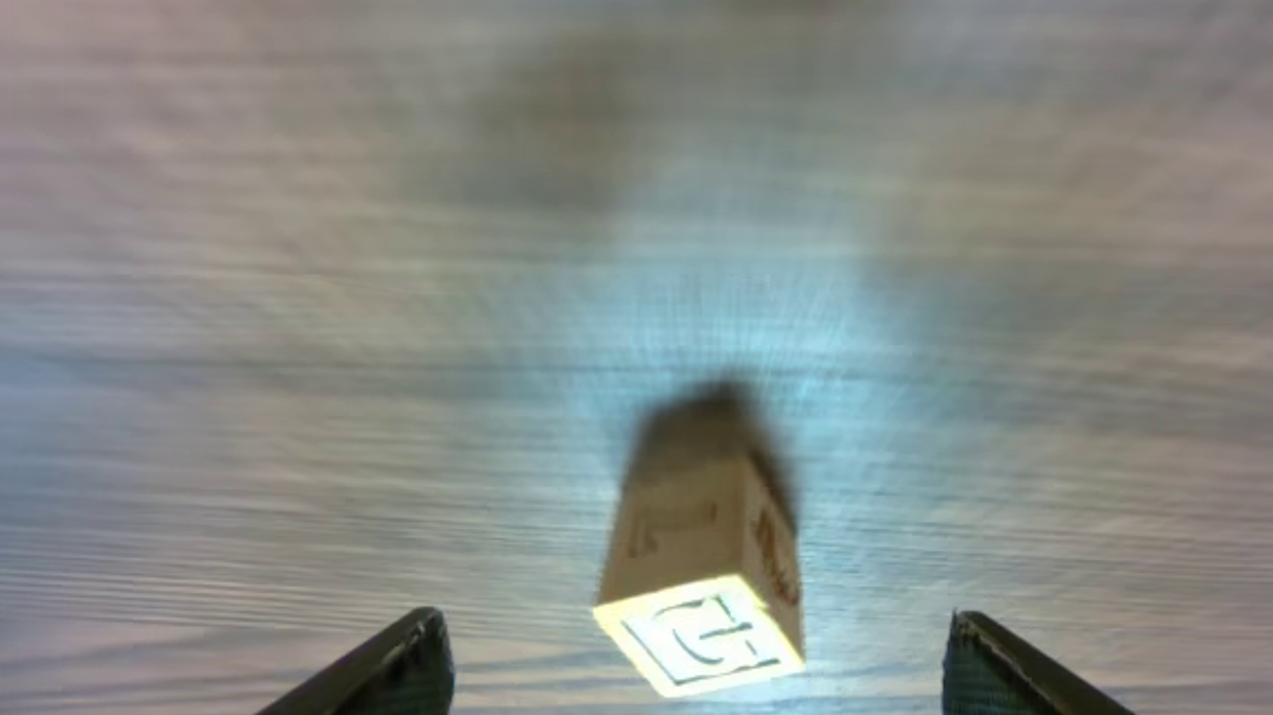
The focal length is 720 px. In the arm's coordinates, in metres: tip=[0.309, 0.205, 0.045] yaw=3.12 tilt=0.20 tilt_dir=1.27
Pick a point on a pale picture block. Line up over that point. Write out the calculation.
Pale picture block: at (696, 612)
Spot straight below the gripper: (709, 411)
Error right in the picture: about -0.001 m
Error up in the picture: about -0.020 m
Picture right, in the arm's axes = (cos(yaw), sin(yaw)) = (cos(3.12), sin(3.12)) = (-1.000, 0.022)
Picture up, in the arm's axes = (-sin(yaw), cos(yaw)) = (-0.022, -1.000)
Move = error right * picture right + error up * picture up = -0.001 * (-1.000, 0.022) + (-0.020) * (-0.022, -1.000) = (0.001, 0.020) m
Goal = tip + move = (0.309, 0.205) + (0.001, 0.020) = (0.310, 0.225) m
Length of the move = sqrt(0.001^2 + 0.020^2) = 0.02002 m
Lined up before moving (within 0.02 m)? 0.02002 >= 0.02, so no
